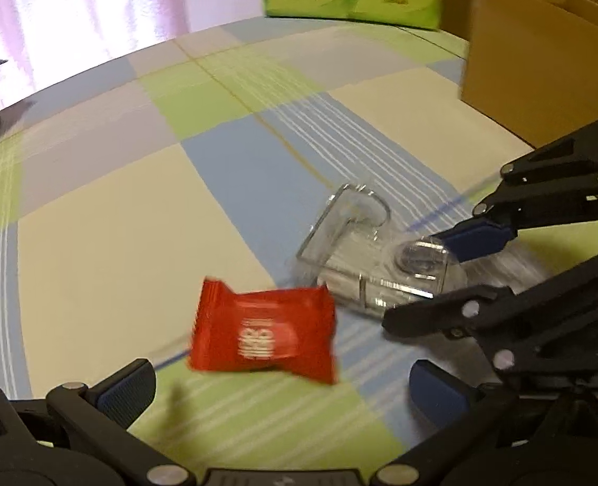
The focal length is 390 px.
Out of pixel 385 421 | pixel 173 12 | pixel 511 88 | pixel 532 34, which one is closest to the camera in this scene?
pixel 385 421

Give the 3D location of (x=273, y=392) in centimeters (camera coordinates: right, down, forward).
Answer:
(-1.1, 6.6, 16.6)

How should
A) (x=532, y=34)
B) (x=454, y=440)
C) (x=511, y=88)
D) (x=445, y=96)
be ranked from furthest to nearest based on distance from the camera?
1. (x=445, y=96)
2. (x=511, y=88)
3. (x=532, y=34)
4. (x=454, y=440)

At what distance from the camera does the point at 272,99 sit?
34.4cm

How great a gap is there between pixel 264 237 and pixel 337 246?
0.05 m

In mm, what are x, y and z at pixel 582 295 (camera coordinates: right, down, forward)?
(95, 16, 106)

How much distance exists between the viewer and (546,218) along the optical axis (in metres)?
0.15

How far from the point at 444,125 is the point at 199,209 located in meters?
0.22

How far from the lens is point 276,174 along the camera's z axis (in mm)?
269

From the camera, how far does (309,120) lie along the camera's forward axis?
1.044 feet

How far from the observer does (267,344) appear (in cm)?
16.9

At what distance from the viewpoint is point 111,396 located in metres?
0.10

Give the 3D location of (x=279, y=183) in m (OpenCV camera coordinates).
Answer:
(-0.013, -0.040, 0.262)

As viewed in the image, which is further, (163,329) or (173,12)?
(173,12)

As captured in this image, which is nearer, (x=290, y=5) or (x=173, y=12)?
(x=290, y=5)

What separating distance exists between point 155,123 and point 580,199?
12.72 inches

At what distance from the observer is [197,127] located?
12.40 inches

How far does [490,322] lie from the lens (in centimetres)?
12.5

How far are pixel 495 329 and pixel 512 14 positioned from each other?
0.27 meters

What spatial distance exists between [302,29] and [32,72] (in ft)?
3.47

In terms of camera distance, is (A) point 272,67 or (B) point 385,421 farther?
(A) point 272,67

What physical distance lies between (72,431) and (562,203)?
19.1 cm

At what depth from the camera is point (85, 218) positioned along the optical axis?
245 mm
